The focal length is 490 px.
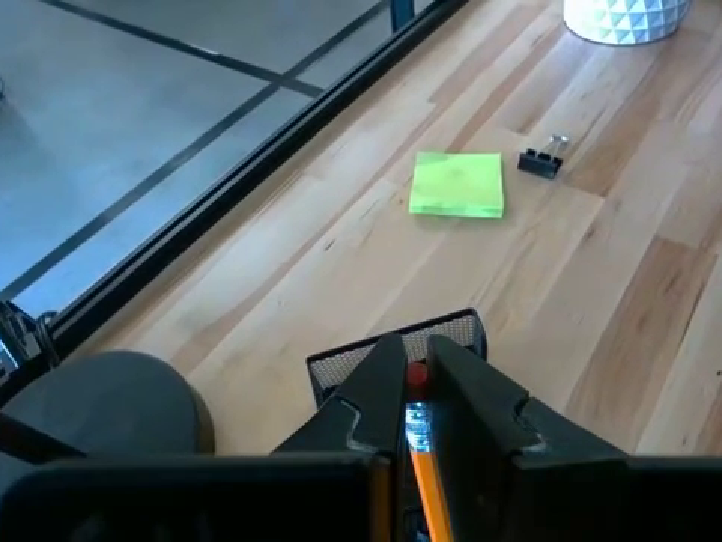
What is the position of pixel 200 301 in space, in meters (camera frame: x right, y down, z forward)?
(-0.126, 0.024, 0.388)

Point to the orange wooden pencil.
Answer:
[424, 450]

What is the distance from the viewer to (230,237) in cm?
42.7

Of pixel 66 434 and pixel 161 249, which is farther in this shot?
pixel 161 249

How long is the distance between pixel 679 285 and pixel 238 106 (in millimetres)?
2189

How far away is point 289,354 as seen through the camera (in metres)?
0.346

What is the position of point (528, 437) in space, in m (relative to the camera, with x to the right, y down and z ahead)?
(0.022, 0.021, 0.062)

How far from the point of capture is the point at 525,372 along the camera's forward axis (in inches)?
12.19

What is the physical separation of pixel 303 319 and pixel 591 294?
20.8 centimetres

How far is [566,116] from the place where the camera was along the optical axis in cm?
45.6

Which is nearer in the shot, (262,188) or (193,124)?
(262,188)

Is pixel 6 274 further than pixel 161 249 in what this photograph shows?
Yes

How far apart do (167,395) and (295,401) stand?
0.080m

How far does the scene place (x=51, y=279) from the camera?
1728 millimetres

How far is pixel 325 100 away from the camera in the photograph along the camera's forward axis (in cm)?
50.5

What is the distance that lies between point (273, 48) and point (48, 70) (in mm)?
1287

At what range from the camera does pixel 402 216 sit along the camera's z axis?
1.347 ft

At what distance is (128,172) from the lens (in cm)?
204.9
